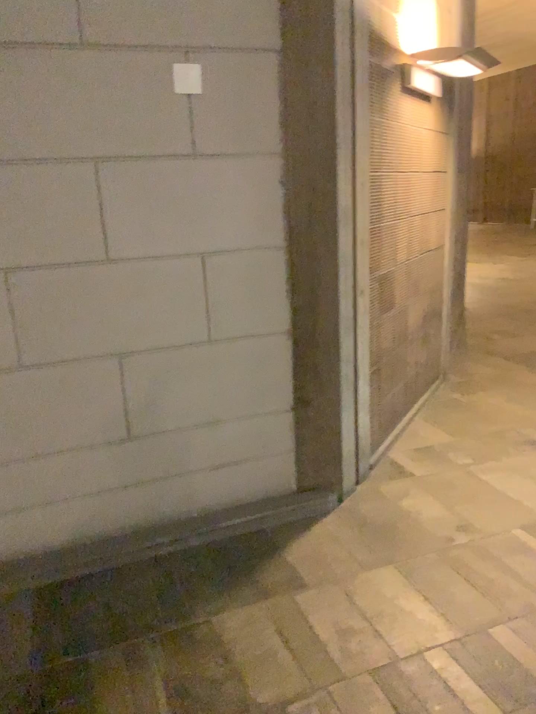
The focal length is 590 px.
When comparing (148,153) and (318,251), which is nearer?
(148,153)

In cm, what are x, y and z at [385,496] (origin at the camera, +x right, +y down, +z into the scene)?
(59, 74, 296)

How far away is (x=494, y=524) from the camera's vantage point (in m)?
2.66

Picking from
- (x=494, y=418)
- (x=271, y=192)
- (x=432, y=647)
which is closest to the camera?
(x=432, y=647)

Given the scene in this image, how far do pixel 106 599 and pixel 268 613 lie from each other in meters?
0.64

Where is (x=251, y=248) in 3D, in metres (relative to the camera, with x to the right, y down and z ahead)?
(-0.07, -0.45, 2.66)

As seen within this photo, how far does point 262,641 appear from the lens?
2.05 metres

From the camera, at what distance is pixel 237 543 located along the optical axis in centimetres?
263

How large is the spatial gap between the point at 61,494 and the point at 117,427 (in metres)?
0.38

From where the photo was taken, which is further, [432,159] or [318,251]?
[432,159]

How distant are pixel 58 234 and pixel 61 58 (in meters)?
0.65

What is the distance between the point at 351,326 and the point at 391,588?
3.84 feet

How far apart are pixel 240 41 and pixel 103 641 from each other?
7.76 ft

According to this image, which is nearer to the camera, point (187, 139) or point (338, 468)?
point (187, 139)

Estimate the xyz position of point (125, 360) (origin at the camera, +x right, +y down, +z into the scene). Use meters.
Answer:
(-0.61, 0.05, 2.57)

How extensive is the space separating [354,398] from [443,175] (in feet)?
7.06

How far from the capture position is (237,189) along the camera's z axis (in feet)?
8.45

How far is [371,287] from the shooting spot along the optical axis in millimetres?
3031

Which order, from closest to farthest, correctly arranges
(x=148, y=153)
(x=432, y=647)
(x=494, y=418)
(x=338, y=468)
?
(x=432, y=647) < (x=148, y=153) < (x=338, y=468) < (x=494, y=418)

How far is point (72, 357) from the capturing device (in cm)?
249

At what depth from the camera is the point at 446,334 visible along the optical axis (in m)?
4.78

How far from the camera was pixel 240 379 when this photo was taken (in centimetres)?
279

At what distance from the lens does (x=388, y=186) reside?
3.18m
